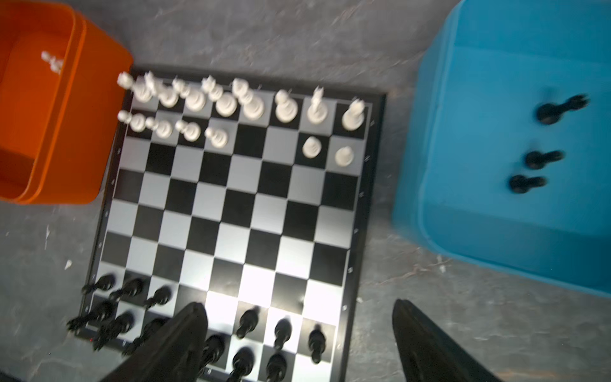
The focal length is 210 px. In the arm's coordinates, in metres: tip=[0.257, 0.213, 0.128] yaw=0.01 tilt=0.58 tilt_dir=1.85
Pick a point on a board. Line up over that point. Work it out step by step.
Board: pixel (238, 224)
Going straight down, the gripper lands at: (316, 257)
Offset right in the image ~ -0.075 m
Offset up in the image ~ 0.027 m
Image right, in the arm's axes = (cos(yaw), sin(yaw)) = (cos(0.01), sin(0.01)) = (1.000, 0.010)
Image up, in the arm's axes = (-sin(yaw), cos(yaw)) = (-0.010, 1.000)
Move = offset right * image right + offset up * image up = -0.075 * (1.000, 0.010) + 0.027 * (-0.010, 1.000) = (-0.075, 0.026) m
Target = tip + move = (0.257, 0.213) + (-0.075, 0.026) = (0.182, 0.239) m
Distance to move = sqrt((-0.075)**2 + 0.026**2) = 0.079 m
Lined up to begin with (within 0.02 m)? 0.079 >= 0.02, so no
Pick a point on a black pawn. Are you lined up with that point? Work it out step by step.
Black pawn: pixel (520, 183)
Going straight down, the gripper lands at: (316, 257)
Offset right in the image ~ 0.177 m
Offset up in the image ~ 0.060 m
Image right, in the arm's axes = (cos(yaw), sin(yaw)) = (cos(0.01), sin(0.01)) = (1.000, 0.010)
Image up, in the arm's axes = (-sin(yaw), cos(yaw)) = (-0.010, 1.000)
Move = offset right * image right + offset up * image up = 0.177 * (1.000, 0.010) + 0.060 * (-0.010, 1.000) = (0.176, 0.062) m
Target = tip + move = (0.257, 0.213) + (0.176, 0.062) = (0.433, 0.275) m
Distance to move = sqrt(0.176**2 + 0.062**2) = 0.187 m
Lined up (within 0.02 m)? 0.187 >= 0.02, so no
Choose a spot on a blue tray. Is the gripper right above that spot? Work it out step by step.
Blue tray: pixel (518, 54)
Going straight down, the gripper lands at: (316, 257)
Offset right in the image ~ 0.189 m
Offset up in the image ~ 0.173 m
Image right, in the arm's axes = (cos(yaw), sin(yaw)) = (cos(0.01), sin(0.01)) = (1.000, 0.010)
Image up, in the arm's axes = (-sin(yaw), cos(yaw)) = (-0.010, 1.000)
Move = offset right * image right + offset up * image up = 0.189 * (1.000, 0.010) + 0.173 * (-0.010, 1.000) = (0.187, 0.175) m
Target = tip + move = (0.257, 0.213) + (0.187, 0.175) = (0.444, 0.388) m
Distance to move = sqrt(0.187**2 + 0.175**2) = 0.256 m
Lined up (within 0.02 m)? 0.256 >= 0.02, so no
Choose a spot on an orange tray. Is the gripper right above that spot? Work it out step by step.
Orange tray: pixel (58, 110)
Going straight down, the gripper lands at: (316, 257)
Offset right in the image ~ -0.237 m
Offset up in the image ~ 0.129 m
Image right, in the arm's axes = (cos(yaw), sin(yaw)) = (cos(0.01), sin(0.01)) = (1.000, 0.010)
Image up, in the arm's axes = (-sin(yaw), cos(yaw)) = (-0.010, 1.000)
Move = offset right * image right + offset up * image up = -0.237 * (1.000, 0.010) + 0.129 * (-0.010, 1.000) = (-0.238, 0.127) m
Target = tip + move = (0.257, 0.213) + (-0.238, 0.127) = (0.019, 0.340) m
Distance to move = sqrt((-0.238)**2 + 0.127**2) = 0.270 m
Lined up (within 0.02 m)? 0.270 >= 0.02, so no
